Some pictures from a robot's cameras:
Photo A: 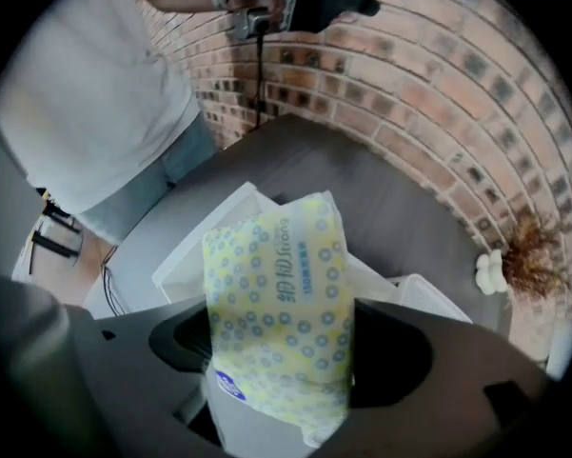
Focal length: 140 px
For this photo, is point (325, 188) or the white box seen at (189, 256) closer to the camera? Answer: the white box seen at (189, 256)
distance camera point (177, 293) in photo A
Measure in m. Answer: Roughly 0.141 meters.
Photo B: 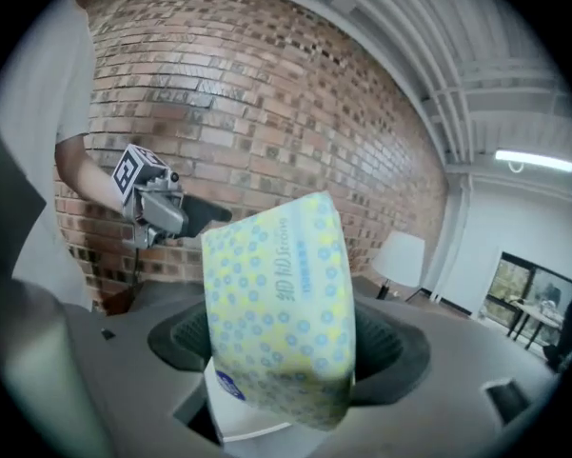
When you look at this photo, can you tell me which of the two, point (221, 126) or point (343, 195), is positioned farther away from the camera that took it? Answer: Point (343, 195) is further.
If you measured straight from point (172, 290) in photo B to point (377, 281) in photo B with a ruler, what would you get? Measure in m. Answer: Close to 1.435 meters.
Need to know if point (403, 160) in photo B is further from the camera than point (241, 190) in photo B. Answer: yes
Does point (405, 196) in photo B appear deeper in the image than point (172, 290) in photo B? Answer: yes
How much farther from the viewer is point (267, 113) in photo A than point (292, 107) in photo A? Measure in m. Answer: 0.076 meters more distance.
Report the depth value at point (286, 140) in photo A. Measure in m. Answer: About 0.317 meters.
